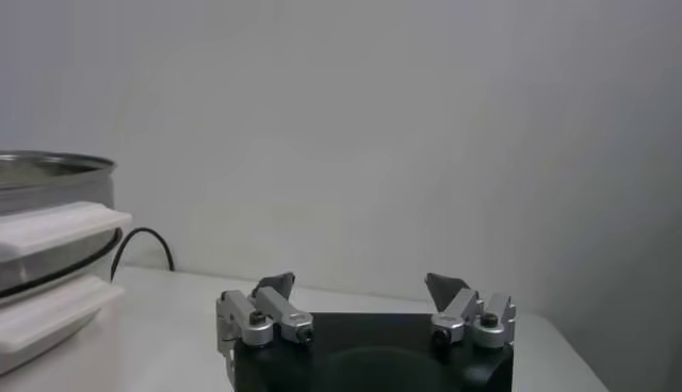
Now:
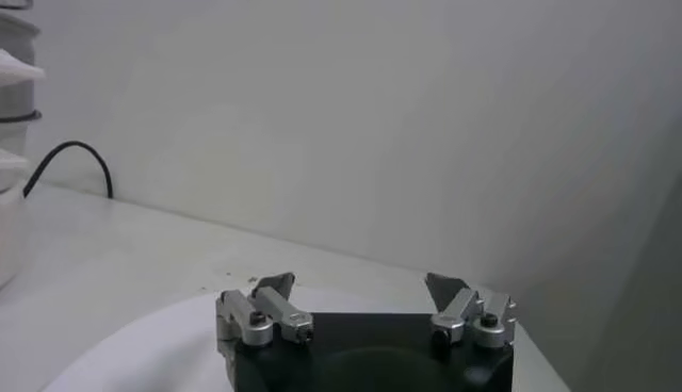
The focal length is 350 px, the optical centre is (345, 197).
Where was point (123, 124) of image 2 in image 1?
[175, 203]
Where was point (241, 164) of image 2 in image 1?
[284, 227]
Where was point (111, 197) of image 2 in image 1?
[172, 270]
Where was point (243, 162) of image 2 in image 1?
[286, 225]
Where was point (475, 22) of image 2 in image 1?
[489, 68]
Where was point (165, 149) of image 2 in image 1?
[215, 221]
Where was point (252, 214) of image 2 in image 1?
[299, 271]
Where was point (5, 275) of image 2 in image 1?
[108, 374]
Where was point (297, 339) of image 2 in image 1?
on the gripper
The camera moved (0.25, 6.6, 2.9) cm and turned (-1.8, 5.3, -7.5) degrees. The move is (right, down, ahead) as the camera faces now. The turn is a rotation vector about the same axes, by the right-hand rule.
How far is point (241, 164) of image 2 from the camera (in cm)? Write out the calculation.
Same point in image 1: (284, 227)
Lens distortion: small
Corrected for the turn = (284, 227) rotated by (1.8, -5.3, 7.5) degrees = (247, 206)
Shift in y = 206 - 164 = 42 px
Pixels from centre = 206 - 197 = 9 px
Depth = (focal length * move down - pixels from centre * move ahead) / shift = (350 * 6.6 - 9 * 2.9) / 42 = (2310 - 26.1) / 42 = 2283.9 / 42 = 54.4 cm
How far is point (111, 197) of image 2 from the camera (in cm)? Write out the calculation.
Same point in image 1: (172, 270)
Lens distortion: small
Corrected for the turn = (172, 270) rotated by (1.8, -5.3, 7.5) degrees = (123, 236)
Shift in y = 236 - 197 = 39 px
Pixels from centre = 236 - 197 = 39 px
Depth = (focal length * move down - pixels from centre * move ahead) / shift = (350 * 6.6 - 39 * 2.9) / 39 = (2310 - 113.1) / 39 = 2196.9 / 39 = 56.3 cm
